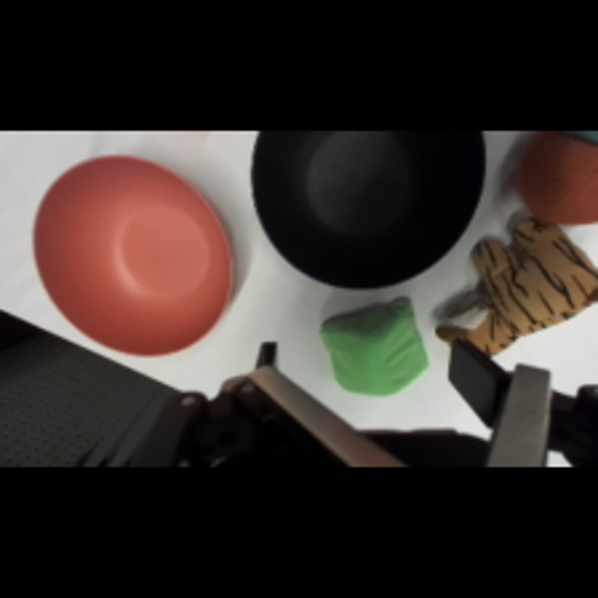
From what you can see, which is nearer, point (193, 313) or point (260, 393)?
point (260, 393)

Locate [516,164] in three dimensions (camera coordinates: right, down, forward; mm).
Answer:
(197, -127, 294)

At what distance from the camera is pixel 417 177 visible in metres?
0.29

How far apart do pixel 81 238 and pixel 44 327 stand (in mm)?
135

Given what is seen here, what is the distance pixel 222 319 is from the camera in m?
0.35

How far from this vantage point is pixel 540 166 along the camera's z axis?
249 mm

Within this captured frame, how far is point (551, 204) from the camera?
9.93 inches

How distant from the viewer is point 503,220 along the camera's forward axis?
30.9 cm

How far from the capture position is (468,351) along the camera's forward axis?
13.3 cm

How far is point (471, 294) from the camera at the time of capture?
32.2cm

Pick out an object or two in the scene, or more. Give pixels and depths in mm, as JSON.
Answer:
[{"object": "pink bowl", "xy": [134, 254], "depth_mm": 335}, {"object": "green triangle", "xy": [377, 345], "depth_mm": 303}, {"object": "tiger-striped toy", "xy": [535, 286], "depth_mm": 263}, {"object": "black bowl", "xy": [367, 201], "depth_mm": 306}]

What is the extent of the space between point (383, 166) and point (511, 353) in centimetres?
24.2

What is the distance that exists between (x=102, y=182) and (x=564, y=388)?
0.51m

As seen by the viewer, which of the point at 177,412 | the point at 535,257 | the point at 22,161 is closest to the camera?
the point at 177,412

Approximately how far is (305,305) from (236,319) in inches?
3.05

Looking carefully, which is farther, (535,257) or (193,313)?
(193,313)

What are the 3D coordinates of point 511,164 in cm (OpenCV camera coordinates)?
(19.2, -12.7, 29.4)

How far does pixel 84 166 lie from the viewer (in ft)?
0.85
